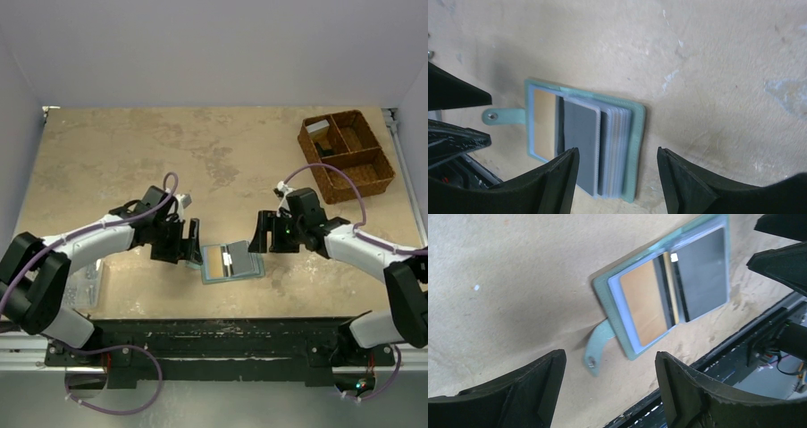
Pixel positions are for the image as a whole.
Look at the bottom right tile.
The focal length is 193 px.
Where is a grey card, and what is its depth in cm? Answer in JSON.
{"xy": [701, 276], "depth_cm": 19.1}
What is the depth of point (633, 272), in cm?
16.4
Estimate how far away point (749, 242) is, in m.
0.243
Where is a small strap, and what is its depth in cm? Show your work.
Location: (597, 345)
Endpoints: (587, 369), (609, 321)
Size in pixels = √((609 - 587)² + (369 - 321)²) = 53 px
True size ≈ 5.4 cm
Depth = focal length · true size / size in pixels = 193 · 5.4 / 53 = 19.7 cm
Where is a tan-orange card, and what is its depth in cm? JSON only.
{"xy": [644, 303], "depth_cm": 18.3}
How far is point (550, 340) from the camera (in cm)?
16.1
